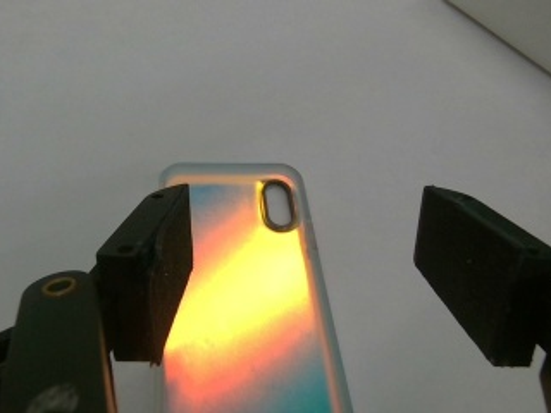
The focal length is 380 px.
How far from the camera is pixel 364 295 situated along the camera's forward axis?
0.184 metres

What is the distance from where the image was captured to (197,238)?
0.597 feet

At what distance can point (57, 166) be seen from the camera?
0.189 metres

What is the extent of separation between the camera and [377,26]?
13.19 inches

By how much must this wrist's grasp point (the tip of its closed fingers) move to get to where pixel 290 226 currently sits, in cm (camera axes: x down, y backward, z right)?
(0.8, -8.5, 0.0)

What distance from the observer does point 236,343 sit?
158mm

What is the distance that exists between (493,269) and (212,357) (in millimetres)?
115

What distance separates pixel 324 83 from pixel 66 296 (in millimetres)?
244

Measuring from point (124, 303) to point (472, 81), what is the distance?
0.333 meters

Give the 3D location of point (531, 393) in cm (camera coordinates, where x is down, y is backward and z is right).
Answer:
(8.6, -17.3, 11.8)

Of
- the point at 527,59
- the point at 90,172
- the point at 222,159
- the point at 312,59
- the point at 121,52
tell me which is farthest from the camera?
the point at 527,59

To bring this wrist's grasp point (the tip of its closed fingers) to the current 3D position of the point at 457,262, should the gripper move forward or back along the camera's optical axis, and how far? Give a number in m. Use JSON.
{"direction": "back", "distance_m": 0.022}

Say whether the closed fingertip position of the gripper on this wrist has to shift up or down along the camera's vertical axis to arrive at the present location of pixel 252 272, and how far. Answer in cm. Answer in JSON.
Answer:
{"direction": "down", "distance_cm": 2.9}

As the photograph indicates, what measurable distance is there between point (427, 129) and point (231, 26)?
0.553 ft

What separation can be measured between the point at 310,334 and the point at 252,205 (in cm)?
7.2

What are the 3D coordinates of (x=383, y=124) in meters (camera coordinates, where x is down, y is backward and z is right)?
(-0.056, -0.259, 0.074)

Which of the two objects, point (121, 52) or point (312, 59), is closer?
point (121, 52)

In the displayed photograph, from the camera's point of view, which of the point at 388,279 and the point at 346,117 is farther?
the point at 346,117

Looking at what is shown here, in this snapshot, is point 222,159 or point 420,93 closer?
point 222,159

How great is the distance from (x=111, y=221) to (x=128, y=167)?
34 mm

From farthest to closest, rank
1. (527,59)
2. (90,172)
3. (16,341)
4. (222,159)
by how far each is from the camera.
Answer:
1. (527,59)
2. (222,159)
3. (90,172)
4. (16,341)

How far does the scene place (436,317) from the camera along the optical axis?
7.29 inches

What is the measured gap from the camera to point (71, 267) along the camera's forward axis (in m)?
0.162

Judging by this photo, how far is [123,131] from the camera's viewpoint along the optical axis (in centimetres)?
21.0

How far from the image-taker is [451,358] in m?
0.175

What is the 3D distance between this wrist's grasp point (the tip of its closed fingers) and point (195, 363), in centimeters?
8.3

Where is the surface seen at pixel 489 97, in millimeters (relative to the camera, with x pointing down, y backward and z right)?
(-88, -305, 173)
